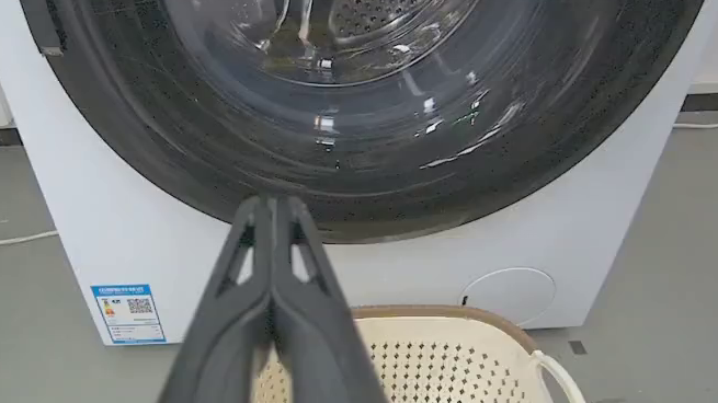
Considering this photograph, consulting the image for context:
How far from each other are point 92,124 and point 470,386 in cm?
47.3

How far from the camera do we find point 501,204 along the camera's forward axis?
1.639ft

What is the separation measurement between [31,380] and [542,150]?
0.661 metres

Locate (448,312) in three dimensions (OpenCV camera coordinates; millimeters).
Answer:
(88, 114, 566)

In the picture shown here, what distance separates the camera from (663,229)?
2.997 ft

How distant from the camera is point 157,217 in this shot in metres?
0.526

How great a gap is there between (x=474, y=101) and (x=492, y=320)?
226 millimetres

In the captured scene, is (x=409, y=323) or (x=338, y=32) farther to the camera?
(x=409, y=323)

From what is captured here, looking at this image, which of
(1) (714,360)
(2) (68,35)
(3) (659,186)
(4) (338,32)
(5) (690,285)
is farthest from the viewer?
(3) (659,186)

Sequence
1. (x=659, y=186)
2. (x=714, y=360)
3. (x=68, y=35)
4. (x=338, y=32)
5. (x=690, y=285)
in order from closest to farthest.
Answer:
(x=68, y=35) < (x=338, y=32) < (x=714, y=360) < (x=690, y=285) < (x=659, y=186)

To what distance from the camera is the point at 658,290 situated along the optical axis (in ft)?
2.660

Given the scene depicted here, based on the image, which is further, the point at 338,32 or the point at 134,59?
the point at 338,32

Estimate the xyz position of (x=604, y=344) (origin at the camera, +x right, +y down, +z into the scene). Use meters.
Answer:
(0.310, 0.184, 0.735)

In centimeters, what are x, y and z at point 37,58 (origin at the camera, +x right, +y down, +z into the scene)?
(-26.5, -11.8, 40.2)

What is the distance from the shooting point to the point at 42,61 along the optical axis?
405mm

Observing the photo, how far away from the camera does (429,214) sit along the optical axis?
1.630ft

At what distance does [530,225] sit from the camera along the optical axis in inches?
23.11

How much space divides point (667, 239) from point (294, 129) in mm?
681

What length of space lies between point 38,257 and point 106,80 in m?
0.559

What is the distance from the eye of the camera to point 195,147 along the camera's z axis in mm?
446

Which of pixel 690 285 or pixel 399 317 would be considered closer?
pixel 399 317

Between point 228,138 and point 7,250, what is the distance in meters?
0.620

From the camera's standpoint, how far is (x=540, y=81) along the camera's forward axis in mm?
441
